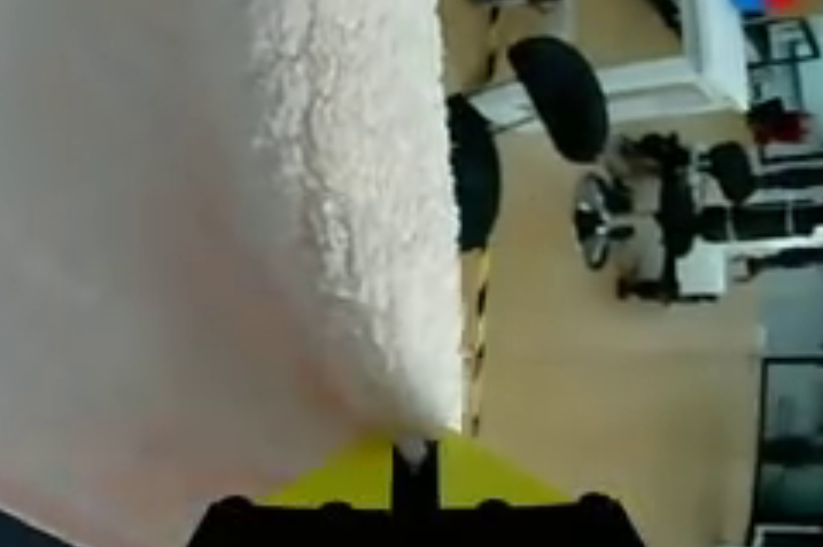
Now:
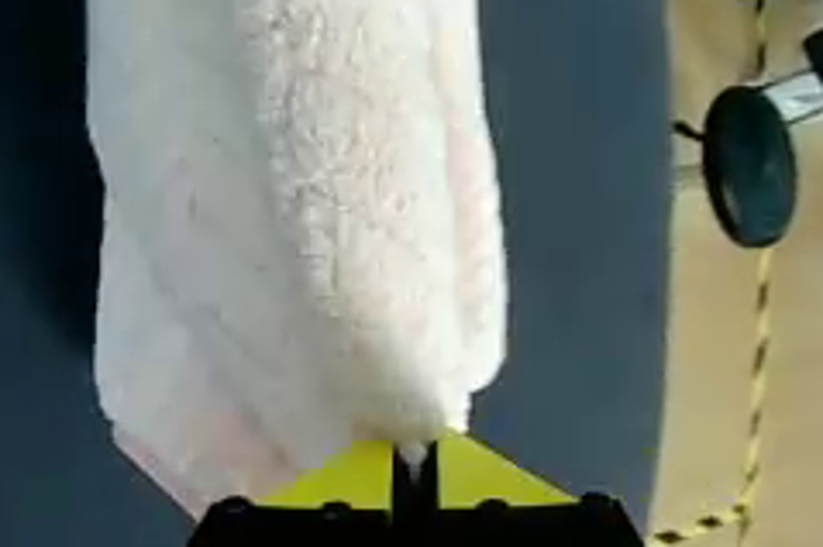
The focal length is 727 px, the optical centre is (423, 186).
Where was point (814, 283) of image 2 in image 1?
[543, 288]
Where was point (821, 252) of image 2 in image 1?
[550, 258]
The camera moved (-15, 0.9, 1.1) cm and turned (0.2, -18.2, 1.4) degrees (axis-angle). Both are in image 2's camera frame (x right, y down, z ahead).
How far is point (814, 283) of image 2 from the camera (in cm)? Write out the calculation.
Match in image 1: (543, 288)
Lens distortion: too large to triangulate
Depth by eye ~ 200.1 cm
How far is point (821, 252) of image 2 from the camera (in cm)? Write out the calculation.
Match in image 1: (550, 258)
Lens distortion: too large to triangulate
Depth by eye ~ 204.7 cm
